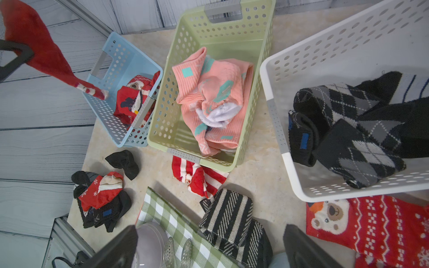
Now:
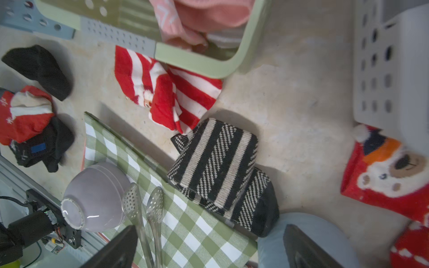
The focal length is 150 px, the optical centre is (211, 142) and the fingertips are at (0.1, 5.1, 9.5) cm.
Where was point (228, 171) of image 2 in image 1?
[235, 220]
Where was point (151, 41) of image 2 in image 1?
[198, 158]
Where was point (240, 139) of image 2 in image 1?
[241, 200]
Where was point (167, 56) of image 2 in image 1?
[204, 164]
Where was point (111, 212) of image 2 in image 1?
[153, 261]
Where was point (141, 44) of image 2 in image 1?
[193, 158]
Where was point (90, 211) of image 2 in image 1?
[141, 259]
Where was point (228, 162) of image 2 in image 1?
[235, 214]
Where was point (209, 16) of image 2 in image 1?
[221, 144]
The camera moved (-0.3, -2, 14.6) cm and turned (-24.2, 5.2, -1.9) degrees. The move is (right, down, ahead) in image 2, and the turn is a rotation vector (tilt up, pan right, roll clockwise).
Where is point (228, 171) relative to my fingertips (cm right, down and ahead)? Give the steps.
In image 1: (235, 220)
Lens distortion: small, but non-square pixels can throw off triangulation
Depth by eye ~ 16.2 cm
Right of the camera = (x - centre x) * depth / focal length = (228 - 211) * 16.2 / 150 = 1.8 cm
Down from the camera = (y - centre y) * depth / focal length = (171 - 142) * 16.2 / 150 = 3.1 cm
From the fingertips = (right, down, depth) - fingertips = (1.8, 3.1, 16.2) - (0.1, 5.1, 9.5) = (1.7, -2.0, 6.7) cm
Between the fingers? no
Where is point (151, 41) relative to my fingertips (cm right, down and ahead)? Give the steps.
In image 1: (198, 158)
Lens distortion: small, but non-square pixels can throw off triangulation
Depth by eye ~ 11.2 cm
Right of the camera ~ -4.5 cm
Down from the camera ~ -7.0 cm
From the fingertips = (right, down, depth) - fingertips = (-4.5, -7.0, 11.2) - (0.1, 5.1, 9.5) = (-4.6, -12.1, 1.7) cm
Between the fingers? no
